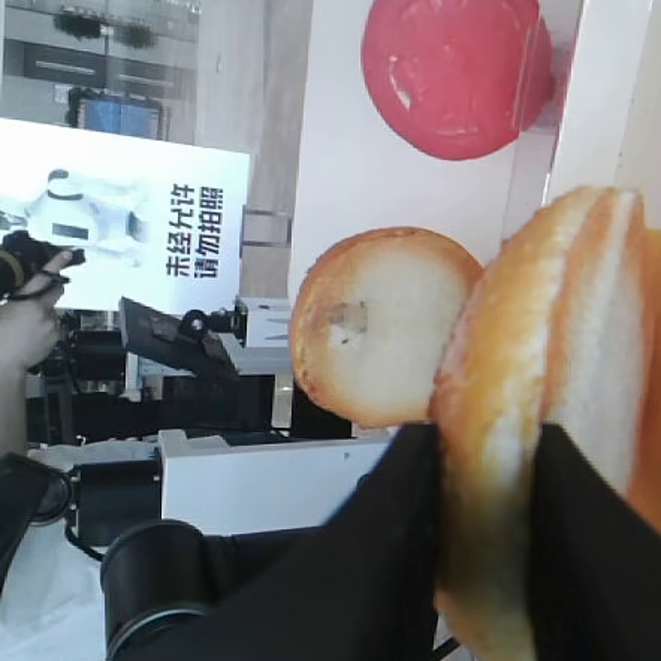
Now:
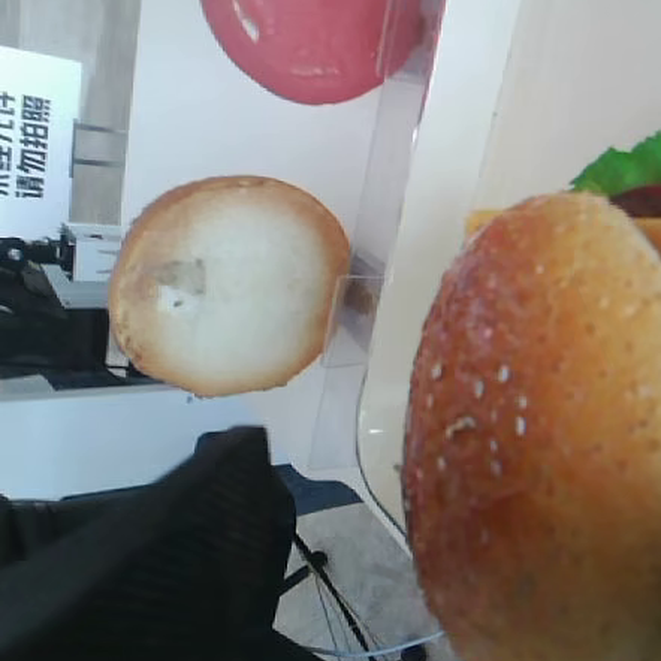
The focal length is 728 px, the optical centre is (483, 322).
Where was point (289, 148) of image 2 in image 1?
[434, 206]
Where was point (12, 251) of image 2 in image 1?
[195, 322]
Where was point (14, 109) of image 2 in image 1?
[193, 200]
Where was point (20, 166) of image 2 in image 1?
[198, 250]
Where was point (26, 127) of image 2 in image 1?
[203, 215]
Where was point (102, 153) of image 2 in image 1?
[267, 234]
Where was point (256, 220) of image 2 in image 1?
[409, 265]
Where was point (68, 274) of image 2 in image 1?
[241, 341]
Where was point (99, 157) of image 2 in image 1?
[264, 239]
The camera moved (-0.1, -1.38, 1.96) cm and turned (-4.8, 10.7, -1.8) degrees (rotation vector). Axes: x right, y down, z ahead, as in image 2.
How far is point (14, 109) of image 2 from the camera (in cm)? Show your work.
In image 1: (193, 200)
Lens distortion: small
With the camera's turn undone = (193, 200) rotated by (4.8, -10.7, 1.8) degrees = (18, 108)
Shift in x = 18 - 14 = 4 px, too small to triangulate
Depth by eye ~ 240.1 cm
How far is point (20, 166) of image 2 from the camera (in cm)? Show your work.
In image 1: (198, 250)
Lens distortion: small
With the camera's turn undone = (198, 250) rotated by (4.8, -10.7, 1.8) degrees = (25, 165)
Shift in x = 25 - 20 = 5 px, too small to triangulate
Depth by eye ~ 246.5 cm
